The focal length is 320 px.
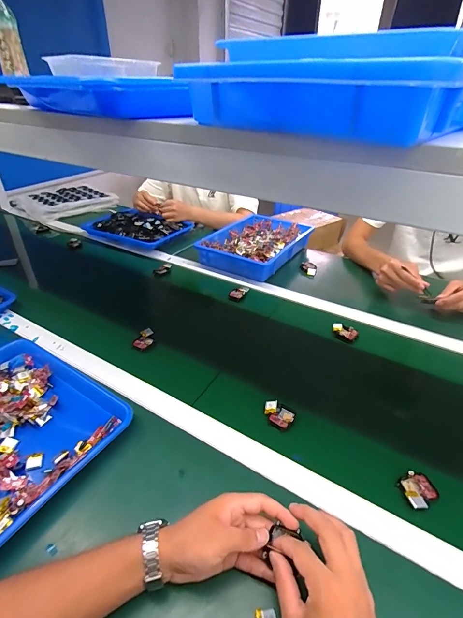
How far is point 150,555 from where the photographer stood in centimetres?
32.2

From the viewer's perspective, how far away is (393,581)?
35.7cm

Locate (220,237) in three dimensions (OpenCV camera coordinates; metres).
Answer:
(-0.036, -0.227, 1.025)

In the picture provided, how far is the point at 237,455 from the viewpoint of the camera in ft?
1.538

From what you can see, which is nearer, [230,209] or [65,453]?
[65,453]

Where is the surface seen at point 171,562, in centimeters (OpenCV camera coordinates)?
(-5.9, 25.1, 32.1)

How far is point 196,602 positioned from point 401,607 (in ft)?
0.708

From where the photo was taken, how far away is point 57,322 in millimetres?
827

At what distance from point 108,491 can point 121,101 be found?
452 mm

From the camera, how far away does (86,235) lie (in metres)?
1.095

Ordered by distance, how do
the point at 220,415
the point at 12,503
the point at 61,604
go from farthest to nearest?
the point at 220,415
the point at 12,503
the point at 61,604

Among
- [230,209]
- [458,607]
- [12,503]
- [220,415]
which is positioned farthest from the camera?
[230,209]

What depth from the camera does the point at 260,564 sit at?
0.350 meters

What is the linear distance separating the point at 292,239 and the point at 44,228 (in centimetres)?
86.0

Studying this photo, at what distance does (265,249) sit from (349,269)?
0.259m

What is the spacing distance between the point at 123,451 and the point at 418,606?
1.269ft

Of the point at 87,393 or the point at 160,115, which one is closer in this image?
the point at 160,115

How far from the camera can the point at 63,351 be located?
643mm

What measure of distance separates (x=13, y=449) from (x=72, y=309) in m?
0.449

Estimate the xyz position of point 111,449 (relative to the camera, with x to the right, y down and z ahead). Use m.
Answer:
(-0.169, 0.199, 0.458)

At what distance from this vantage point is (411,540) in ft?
1.274

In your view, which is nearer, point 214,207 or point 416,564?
point 416,564

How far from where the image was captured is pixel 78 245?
1041 millimetres
